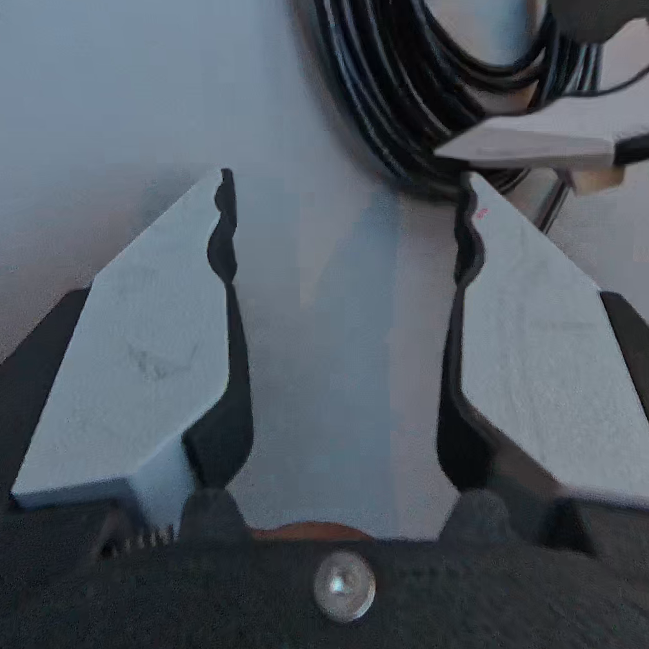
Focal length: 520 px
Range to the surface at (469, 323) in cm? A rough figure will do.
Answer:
9 centimetres
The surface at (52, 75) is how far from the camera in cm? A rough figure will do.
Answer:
12 centimetres
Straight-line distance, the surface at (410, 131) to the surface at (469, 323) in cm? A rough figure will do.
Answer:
15 centimetres
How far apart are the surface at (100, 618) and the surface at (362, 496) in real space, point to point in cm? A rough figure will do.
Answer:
20 centimetres
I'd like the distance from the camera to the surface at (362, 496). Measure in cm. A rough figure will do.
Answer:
25 centimetres
